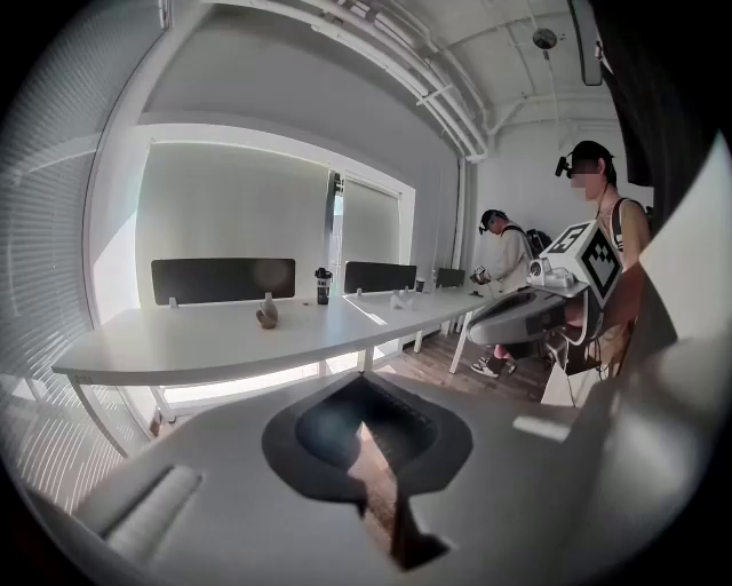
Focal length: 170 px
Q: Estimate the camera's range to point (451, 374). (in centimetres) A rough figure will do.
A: About 152 cm.
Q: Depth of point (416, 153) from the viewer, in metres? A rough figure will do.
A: The depth is 1.44 m.
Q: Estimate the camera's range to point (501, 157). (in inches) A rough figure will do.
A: Looks like 66 in.
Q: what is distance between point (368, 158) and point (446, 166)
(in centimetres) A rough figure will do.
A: My estimate is 130 cm.
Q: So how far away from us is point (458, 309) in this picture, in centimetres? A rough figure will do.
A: It's 110 cm away.
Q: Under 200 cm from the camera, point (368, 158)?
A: yes
